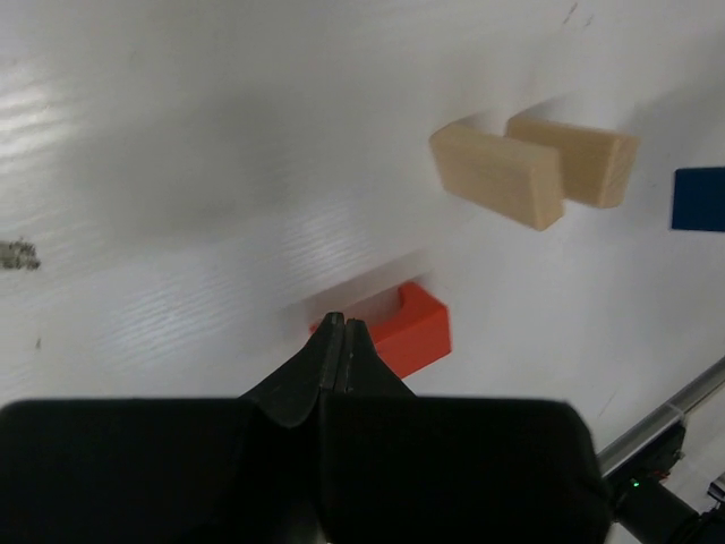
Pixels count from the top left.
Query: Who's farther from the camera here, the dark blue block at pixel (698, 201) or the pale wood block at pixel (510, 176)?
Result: dark blue block
